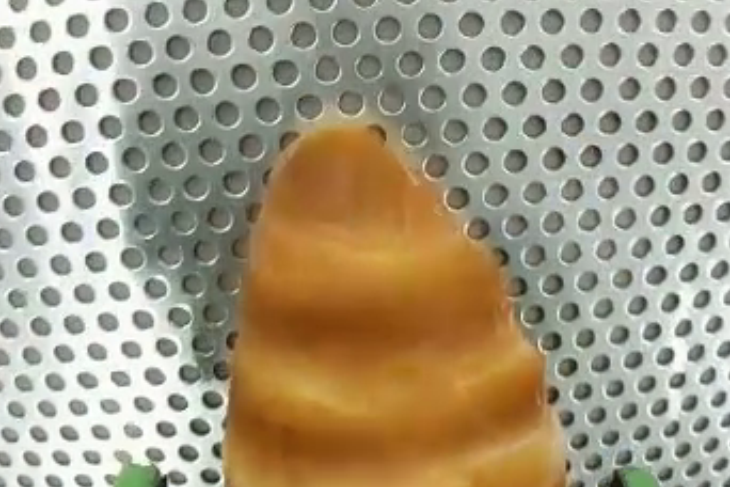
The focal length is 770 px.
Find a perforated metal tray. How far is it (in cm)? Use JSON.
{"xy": [690, 5], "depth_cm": 14.4}
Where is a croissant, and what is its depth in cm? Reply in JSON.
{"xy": [395, 445], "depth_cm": 12.7}
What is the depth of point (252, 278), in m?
0.13
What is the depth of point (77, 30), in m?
0.14
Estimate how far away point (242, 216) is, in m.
0.15
